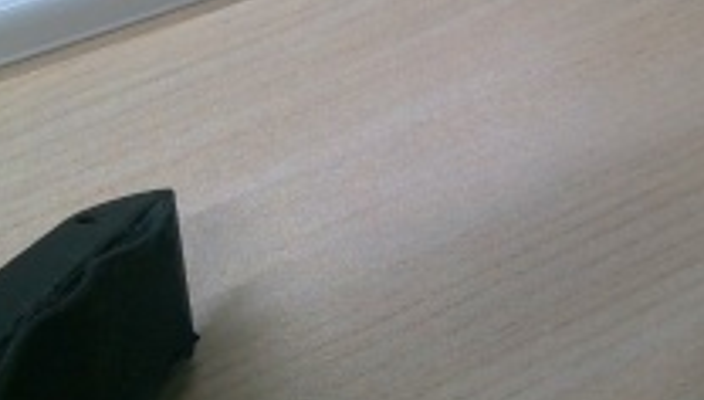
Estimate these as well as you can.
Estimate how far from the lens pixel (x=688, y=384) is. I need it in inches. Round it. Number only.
4

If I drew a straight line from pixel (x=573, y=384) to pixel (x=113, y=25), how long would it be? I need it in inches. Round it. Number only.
4

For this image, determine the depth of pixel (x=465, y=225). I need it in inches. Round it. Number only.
4

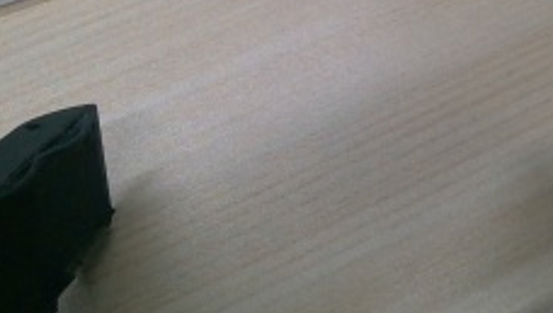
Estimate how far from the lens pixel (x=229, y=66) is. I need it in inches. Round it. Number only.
4

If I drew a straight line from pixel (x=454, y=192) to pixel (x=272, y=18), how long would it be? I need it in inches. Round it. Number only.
2

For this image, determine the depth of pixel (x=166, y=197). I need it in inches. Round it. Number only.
4

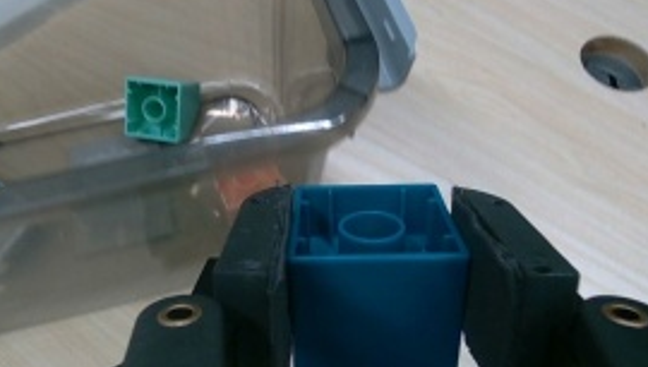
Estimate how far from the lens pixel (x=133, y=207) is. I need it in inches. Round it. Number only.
7

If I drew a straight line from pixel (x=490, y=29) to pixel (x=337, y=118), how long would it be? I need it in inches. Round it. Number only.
10

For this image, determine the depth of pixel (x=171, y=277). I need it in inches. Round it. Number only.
9

